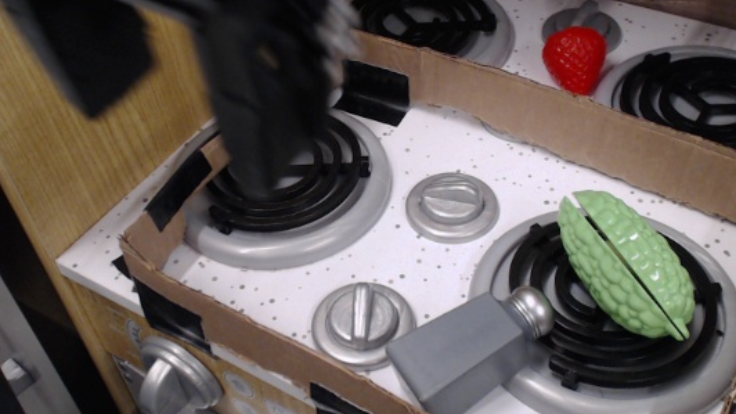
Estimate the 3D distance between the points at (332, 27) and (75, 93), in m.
0.086
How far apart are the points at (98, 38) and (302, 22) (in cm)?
7.8
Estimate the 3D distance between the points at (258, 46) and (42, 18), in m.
0.068
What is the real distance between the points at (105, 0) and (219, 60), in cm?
6.5
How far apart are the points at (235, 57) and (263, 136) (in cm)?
2.1
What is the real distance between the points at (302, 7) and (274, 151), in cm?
3.4
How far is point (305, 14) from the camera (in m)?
0.149
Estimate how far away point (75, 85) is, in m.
0.204
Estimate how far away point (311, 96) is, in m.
0.186
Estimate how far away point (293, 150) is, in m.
0.190
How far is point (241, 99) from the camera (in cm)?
15.8
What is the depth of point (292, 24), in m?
0.150
